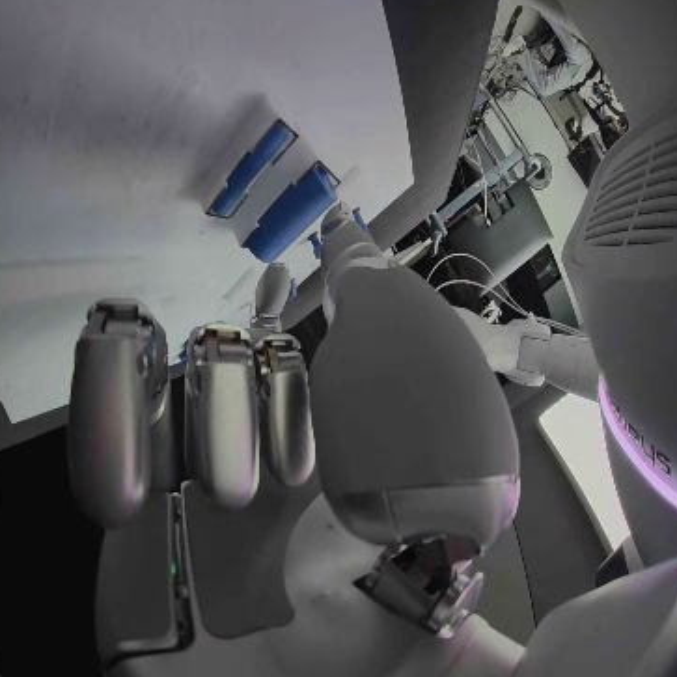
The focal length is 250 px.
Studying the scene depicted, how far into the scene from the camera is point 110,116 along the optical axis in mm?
47

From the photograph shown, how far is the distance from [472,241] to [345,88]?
1.611 m

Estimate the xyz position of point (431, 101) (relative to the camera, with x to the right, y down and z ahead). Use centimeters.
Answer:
(8.6, -16.0, 17.0)

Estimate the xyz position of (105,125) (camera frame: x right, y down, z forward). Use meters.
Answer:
(-0.079, -0.057, 0.048)

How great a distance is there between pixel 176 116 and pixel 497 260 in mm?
1646

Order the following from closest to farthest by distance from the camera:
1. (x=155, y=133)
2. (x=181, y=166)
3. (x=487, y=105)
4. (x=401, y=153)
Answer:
(x=155, y=133) → (x=181, y=166) → (x=401, y=153) → (x=487, y=105)

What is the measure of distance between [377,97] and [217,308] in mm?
227

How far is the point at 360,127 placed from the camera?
5.85 inches

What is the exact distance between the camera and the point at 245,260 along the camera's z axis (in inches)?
8.22

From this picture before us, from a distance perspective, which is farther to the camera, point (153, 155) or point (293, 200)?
point (293, 200)

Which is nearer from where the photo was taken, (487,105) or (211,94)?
(211,94)

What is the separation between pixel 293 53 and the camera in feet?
0.247

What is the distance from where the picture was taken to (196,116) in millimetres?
73

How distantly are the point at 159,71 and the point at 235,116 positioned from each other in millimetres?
41

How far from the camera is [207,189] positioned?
10.5 cm

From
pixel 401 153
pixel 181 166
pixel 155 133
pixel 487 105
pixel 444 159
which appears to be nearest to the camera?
pixel 155 133

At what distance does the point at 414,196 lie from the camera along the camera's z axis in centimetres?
39.0

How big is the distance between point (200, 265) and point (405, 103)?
188mm

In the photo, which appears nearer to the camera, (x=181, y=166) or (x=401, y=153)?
(x=181, y=166)

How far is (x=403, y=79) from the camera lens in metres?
0.128

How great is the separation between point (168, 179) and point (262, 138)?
4.7 cm

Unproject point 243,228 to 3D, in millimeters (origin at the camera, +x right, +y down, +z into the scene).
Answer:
(-57, -53, 137)

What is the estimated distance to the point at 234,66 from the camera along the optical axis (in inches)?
2.57
